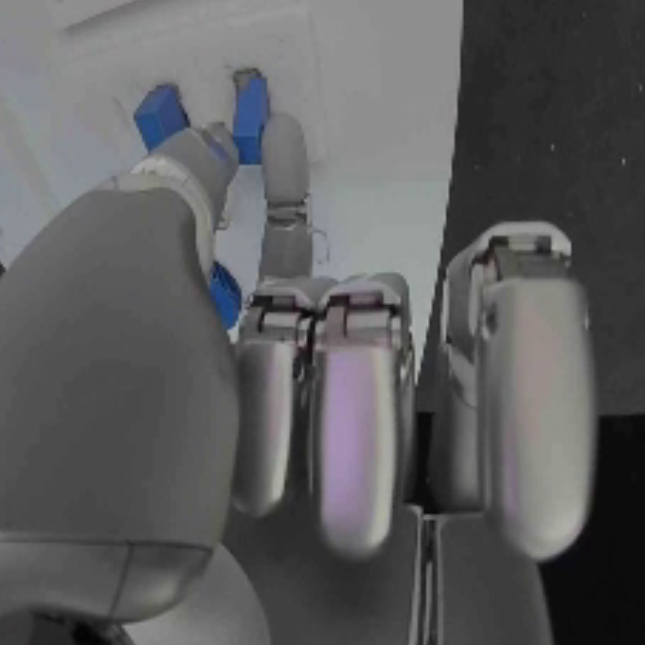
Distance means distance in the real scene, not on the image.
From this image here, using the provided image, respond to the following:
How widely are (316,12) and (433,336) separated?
169mm

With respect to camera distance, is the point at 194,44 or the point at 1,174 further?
the point at 1,174

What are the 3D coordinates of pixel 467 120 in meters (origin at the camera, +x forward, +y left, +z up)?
(0.140, -0.060, 0.060)

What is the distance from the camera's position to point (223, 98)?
131 mm

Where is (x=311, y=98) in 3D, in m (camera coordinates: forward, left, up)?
(0.129, 0.002, 0.064)

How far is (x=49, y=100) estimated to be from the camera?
14.4 centimetres

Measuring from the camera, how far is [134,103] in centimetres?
13.6

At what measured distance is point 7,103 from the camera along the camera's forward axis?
146 mm

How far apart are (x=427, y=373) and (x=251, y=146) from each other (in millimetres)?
194

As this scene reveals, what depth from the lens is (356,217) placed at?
0.177 meters

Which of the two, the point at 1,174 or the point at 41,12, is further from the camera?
the point at 1,174

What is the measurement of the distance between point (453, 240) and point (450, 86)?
0.227 feet

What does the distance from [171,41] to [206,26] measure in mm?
15

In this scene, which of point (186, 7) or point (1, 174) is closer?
point (186, 7)

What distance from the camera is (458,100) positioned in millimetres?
135

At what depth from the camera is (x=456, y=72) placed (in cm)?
12.3

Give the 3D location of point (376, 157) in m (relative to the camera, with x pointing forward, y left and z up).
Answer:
(0.152, -0.024, 0.053)

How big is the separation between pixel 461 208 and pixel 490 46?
0.062 m

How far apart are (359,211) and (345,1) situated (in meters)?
0.078

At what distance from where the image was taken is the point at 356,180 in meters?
0.162

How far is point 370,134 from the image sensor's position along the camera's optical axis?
145mm
